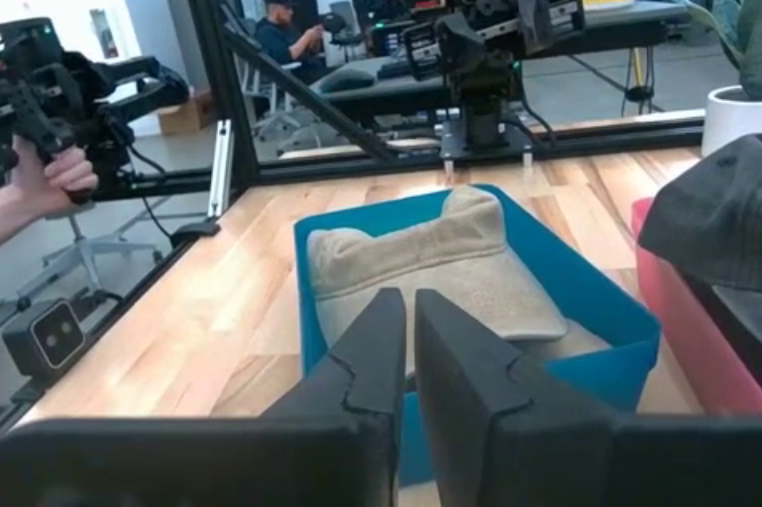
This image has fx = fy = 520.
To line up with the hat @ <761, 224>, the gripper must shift right.
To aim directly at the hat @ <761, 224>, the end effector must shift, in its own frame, down.
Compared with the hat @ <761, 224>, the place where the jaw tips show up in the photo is lower.
